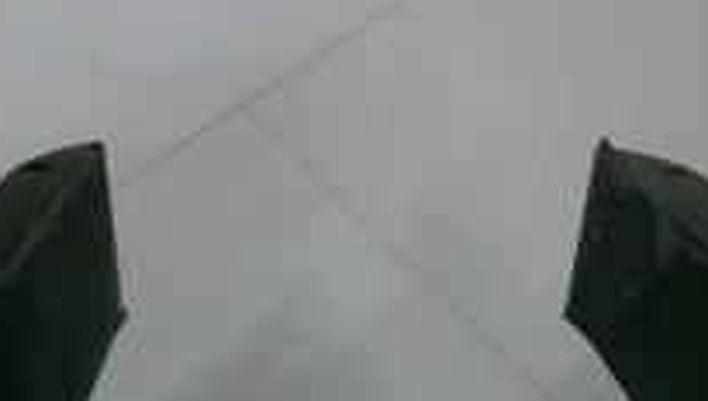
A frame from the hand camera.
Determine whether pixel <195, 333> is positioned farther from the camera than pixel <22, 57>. No.
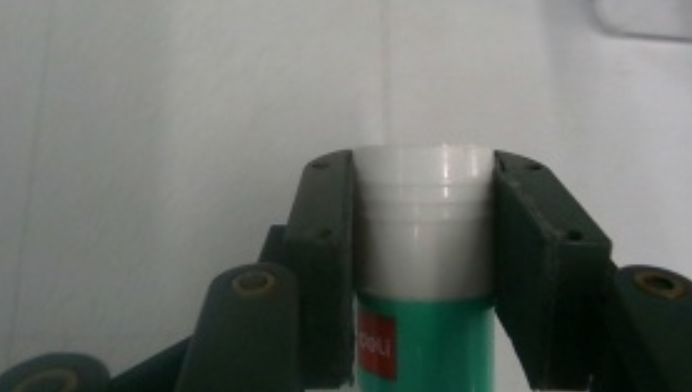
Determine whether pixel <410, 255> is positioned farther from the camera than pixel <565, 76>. No.
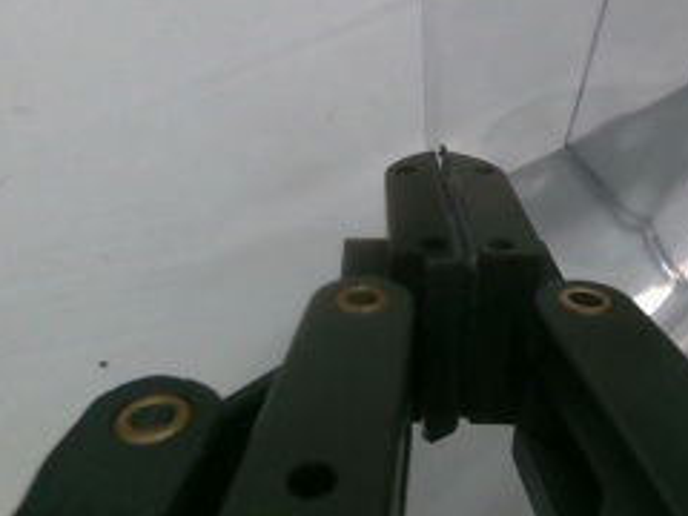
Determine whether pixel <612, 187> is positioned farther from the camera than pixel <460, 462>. Yes.
